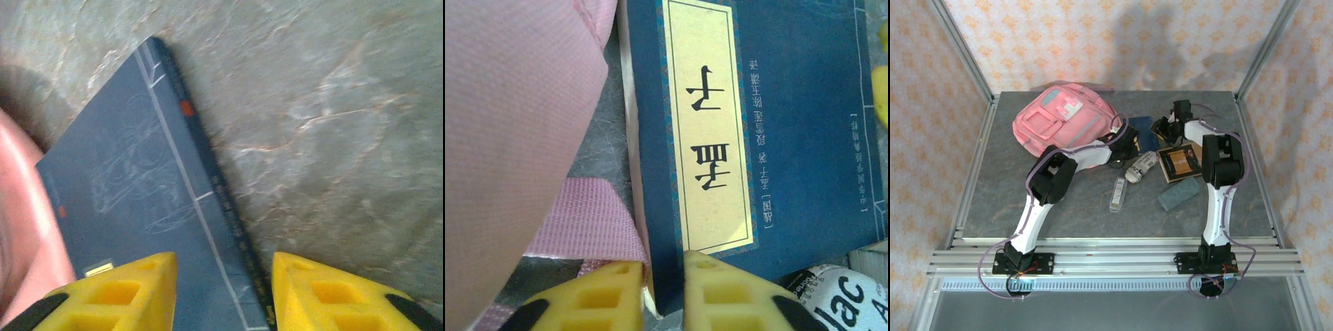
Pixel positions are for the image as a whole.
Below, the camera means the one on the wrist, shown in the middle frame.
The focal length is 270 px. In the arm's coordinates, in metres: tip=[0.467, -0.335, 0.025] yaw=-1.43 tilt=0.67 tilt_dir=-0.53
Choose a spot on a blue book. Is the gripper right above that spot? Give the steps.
Blue book: at (805, 138)
Where the gripper would land: (666, 266)
Error right in the picture ≈ 0.066 m
Error up in the picture ≈ 0.048 m
Picture right, in the arm's axes = (cos(yaw), sin(yaw)) = (cos(-1.43), sin(-1.43)) = (0.140, -0.990)
Picture up, in the arm's axes = (-sin(yaw), cos(yaw)) = (0.990, 0.140)
Move = error right · picture right + error up · picture up = 0.066 · (0.140, -0.990) + 0.048 · (0.990, 0.140) = (0.057, -0.059) m
Target = tip + move = (0.467, -0.335) + (0.057, -0.059) = (0.524, -0.394) m
Length of the move = √(0.057² + (-0.059)²) = 0.082 m
Lined up (within 0.02 m)? 0.082 ≥ 0.02, so no
